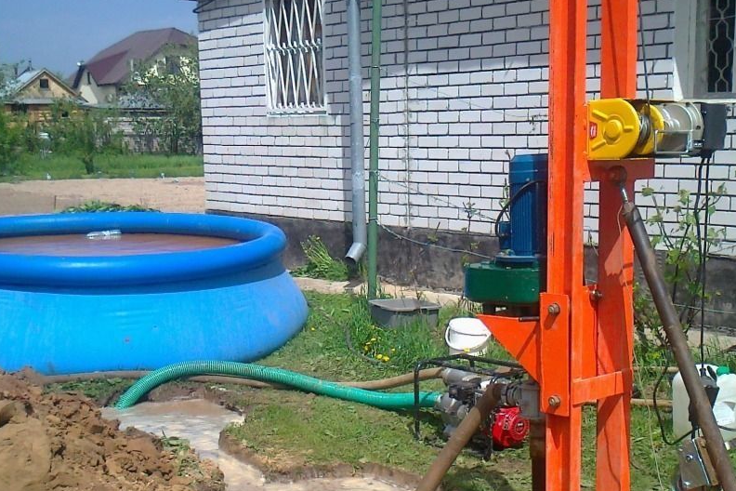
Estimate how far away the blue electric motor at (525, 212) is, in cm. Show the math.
Opposite edges: (522, 153), (521, 259)
True span ≈ 36.3 cm
Apparent span = √((522 − 521)² + (259 − 153)²) = 106 px
Focal length ≈ 1010 px
Distance = focal length × true span ÷ apparent span = 1010 × 36.3 ÷ 106 = 345.9 cm
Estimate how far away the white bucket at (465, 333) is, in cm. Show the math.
Opposite edges: (444, 335), (492, 335)
True span ≈ 22.7 cm
Apparent span = 492 − 444 = 48 px
Distance = focal length × true span ÷ apparent span = 1010 × 22.7 ÷ 48 = 477.6 cm
